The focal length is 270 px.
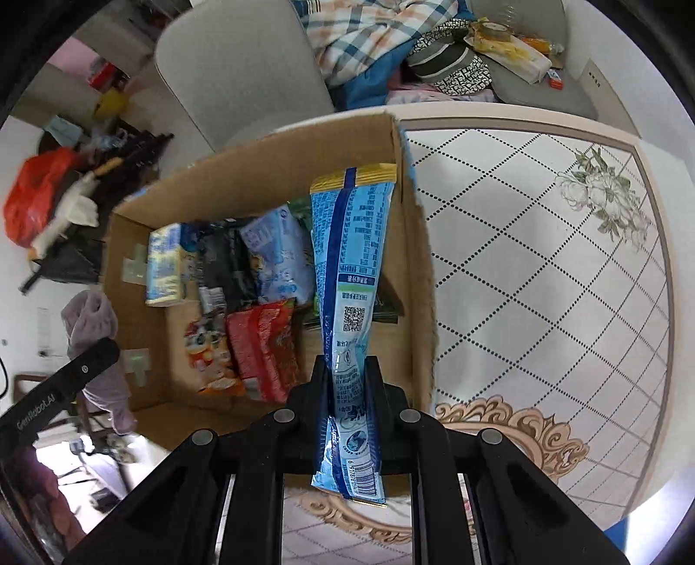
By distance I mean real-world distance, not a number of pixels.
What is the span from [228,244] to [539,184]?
1.138ft

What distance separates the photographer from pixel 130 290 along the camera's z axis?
0.828 feet

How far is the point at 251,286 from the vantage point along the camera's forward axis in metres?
0.27

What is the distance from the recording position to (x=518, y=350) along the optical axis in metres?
0.22

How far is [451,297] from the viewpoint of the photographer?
23.7 cm

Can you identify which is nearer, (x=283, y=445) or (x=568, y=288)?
(x=283, y=445)

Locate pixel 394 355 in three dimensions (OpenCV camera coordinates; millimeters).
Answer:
(44, 55, 235)

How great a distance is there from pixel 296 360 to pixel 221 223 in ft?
0.57

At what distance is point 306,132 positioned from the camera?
16.7 cm

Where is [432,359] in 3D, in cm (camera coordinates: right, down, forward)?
(4.6, 3.4, 13.2)

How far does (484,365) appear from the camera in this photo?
0.23m

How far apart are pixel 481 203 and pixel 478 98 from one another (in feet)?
2.18

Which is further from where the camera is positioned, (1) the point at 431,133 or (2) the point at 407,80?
(2) the point at 407,80

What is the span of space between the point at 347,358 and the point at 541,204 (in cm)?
27.0

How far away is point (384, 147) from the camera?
7.20 inches

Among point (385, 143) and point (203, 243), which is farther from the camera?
point (203, 243)

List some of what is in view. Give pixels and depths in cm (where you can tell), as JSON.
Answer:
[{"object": "cardboard box", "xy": [417, 278]}, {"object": "grey chair", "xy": [235, 70]}, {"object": "blue packet", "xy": [352, 278], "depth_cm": 9.8}, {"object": "patterned table", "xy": [543, 283], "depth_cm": 21.6}]

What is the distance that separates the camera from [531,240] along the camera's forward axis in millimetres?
221
